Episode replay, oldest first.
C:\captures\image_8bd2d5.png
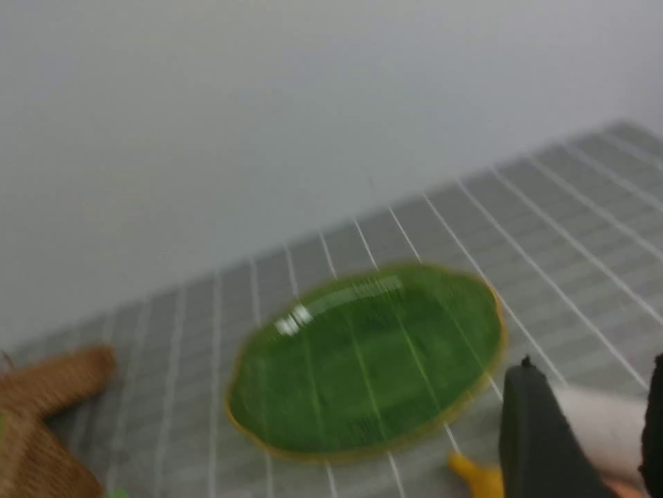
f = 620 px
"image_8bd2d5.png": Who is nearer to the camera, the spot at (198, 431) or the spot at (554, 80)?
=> the spot at (198, 431)
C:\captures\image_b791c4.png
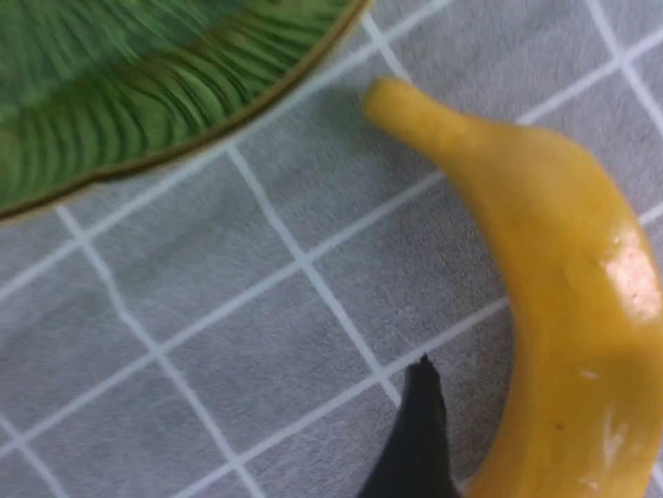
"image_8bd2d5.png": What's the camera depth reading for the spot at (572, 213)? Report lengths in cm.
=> 66.3 cm
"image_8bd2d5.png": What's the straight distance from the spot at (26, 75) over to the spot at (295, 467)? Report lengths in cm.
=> 46.3 cm
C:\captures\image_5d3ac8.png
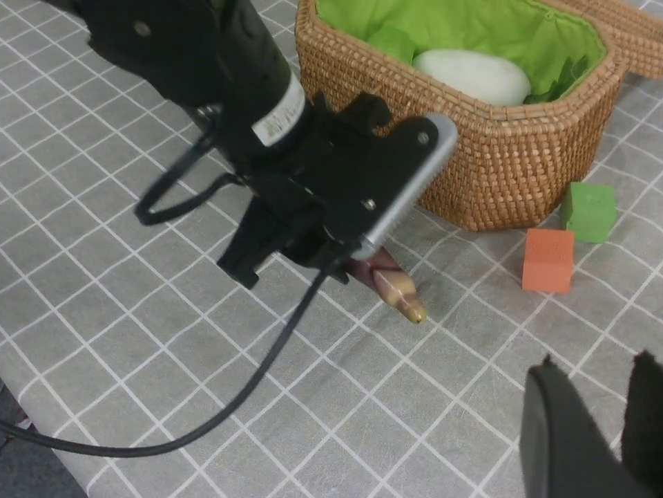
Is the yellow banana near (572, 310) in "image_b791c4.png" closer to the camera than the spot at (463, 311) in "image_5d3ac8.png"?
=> yes
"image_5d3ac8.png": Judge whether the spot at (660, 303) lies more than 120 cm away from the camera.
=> no
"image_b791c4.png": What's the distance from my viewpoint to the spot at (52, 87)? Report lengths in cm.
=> 17.3 cm
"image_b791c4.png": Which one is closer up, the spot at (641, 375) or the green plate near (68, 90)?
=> the spot at (641, 375)
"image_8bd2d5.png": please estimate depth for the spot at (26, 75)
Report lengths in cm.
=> 63.5 cm
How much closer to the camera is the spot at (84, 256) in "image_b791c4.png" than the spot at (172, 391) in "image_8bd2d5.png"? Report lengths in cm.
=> 42.6 cm
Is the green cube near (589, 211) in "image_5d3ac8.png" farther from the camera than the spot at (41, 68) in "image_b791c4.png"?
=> yes
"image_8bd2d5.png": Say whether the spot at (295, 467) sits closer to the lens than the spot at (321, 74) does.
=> yes
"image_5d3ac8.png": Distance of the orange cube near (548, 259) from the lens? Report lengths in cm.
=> 47.6 cm
